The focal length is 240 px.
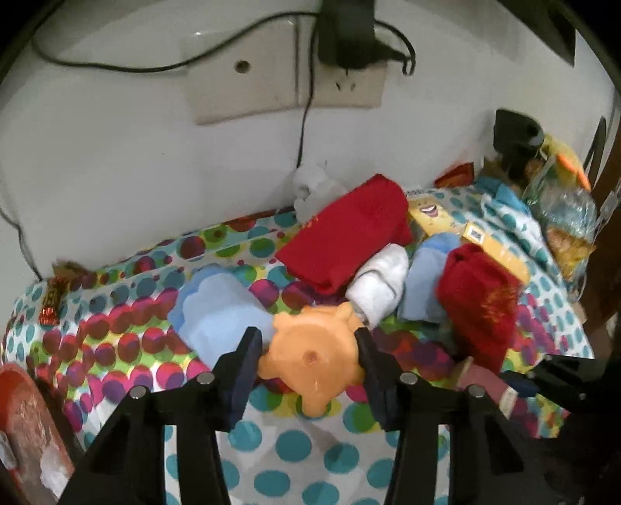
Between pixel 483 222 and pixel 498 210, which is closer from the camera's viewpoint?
pixel 498 210

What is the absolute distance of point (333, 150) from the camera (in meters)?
0.222

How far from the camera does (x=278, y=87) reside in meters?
0.149

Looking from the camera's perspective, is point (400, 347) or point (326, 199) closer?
point (400, 347)

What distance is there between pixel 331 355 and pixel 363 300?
67mm

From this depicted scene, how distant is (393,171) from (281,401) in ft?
0.907

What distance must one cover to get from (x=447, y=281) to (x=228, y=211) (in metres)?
0.213

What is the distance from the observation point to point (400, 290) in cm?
16.7

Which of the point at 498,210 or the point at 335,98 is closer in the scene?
the point at 335,98

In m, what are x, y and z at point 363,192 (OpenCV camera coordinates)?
(0.043, -0.057, 0.171)

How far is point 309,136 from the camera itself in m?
0.201

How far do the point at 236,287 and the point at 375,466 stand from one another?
16.7 centimetres

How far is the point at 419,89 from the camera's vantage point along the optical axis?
0.591ft

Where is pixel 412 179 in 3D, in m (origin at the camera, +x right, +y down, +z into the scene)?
(0.146, -0.122, 0.289)

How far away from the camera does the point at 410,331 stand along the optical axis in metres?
0.180

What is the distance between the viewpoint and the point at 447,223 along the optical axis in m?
0.216

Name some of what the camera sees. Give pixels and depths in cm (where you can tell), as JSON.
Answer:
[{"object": "pale blue cloth", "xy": [217, 310], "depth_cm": 15.1}, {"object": "orange plastic animal toy", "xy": [310, 361], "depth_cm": 10.5}, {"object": "red cloth", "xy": [349, 237], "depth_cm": 16.8}, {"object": "red plate", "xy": [27, 419]}, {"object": "charger", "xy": [349, 35]}, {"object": "rolled white sock", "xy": [382, 280], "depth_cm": 16.7}]

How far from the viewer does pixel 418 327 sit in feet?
0.599
